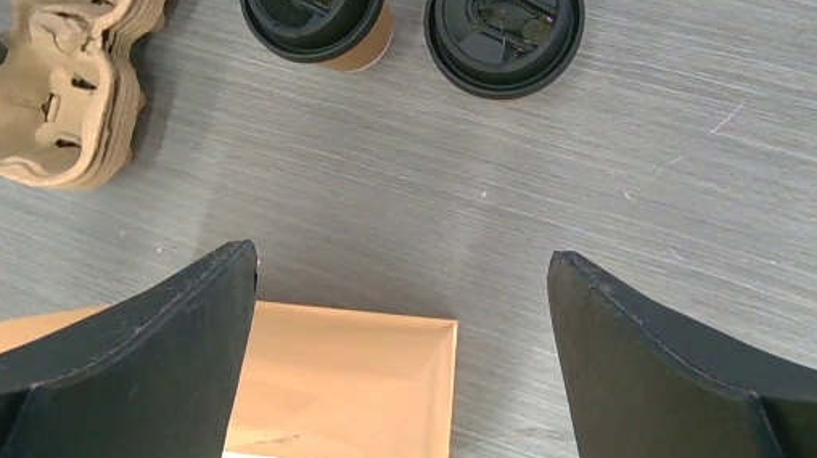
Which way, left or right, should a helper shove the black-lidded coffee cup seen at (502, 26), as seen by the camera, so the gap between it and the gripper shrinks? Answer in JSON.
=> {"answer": "left"}
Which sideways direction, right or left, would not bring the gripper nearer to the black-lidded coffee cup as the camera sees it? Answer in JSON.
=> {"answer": "left"}
